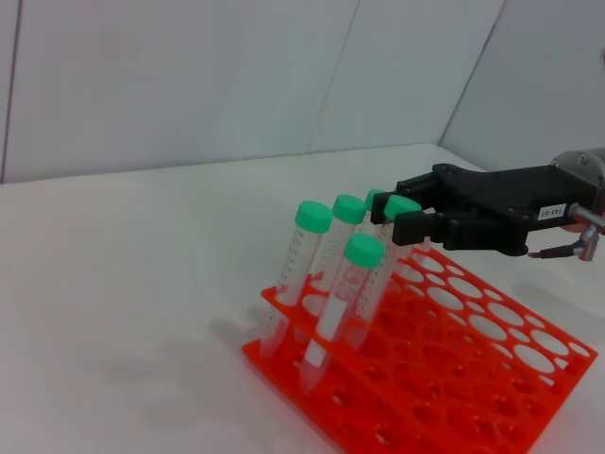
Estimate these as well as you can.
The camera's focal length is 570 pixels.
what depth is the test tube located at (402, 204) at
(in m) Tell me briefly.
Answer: Around 0.359 m.
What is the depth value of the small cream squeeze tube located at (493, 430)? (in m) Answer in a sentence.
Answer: No small cream squeeze tube in view, so I can't say.
